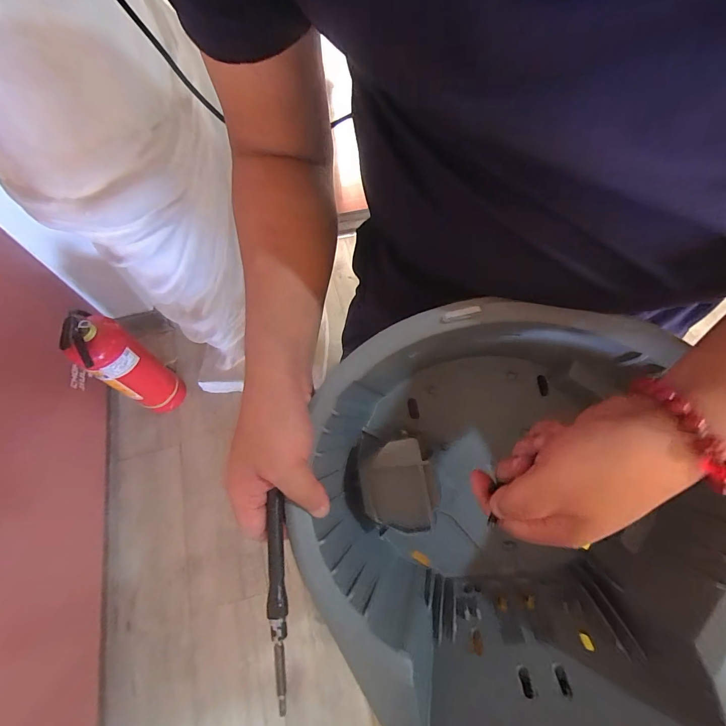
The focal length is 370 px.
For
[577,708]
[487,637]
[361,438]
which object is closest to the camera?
[577,708]

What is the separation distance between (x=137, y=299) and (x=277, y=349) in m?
1.197

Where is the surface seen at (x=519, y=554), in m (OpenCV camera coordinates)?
(0.150, 0.184, 0.351)

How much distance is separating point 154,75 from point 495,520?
0.656 meters

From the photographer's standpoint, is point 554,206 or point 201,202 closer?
point 554,206

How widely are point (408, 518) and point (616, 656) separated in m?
0.171

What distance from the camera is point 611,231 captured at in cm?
18.9

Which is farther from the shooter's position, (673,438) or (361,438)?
(361,438)

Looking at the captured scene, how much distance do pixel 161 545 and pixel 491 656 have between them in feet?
3.504

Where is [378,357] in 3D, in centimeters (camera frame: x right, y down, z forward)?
(1.2, -0.4, 28.3)

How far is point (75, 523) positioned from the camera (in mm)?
1028

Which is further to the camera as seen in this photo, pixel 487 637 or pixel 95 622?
pixel 95 622

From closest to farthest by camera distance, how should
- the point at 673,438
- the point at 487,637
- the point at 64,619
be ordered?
1. the point at 673,438
2. the point at 487,637
3. the point at 64,619

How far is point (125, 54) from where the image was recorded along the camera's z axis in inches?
17.17

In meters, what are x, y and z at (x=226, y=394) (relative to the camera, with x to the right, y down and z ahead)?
(-0.441, 0.100, 1.179)

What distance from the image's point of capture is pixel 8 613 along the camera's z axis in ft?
2.860

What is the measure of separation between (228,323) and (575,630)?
0.960 meters

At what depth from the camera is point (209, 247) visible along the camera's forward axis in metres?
0.693

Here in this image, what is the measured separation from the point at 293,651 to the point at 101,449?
0.793 meters

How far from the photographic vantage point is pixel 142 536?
41.06 inches

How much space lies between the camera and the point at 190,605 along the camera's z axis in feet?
3.155

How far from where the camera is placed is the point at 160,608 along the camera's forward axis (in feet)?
3.166

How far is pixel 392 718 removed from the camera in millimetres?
233
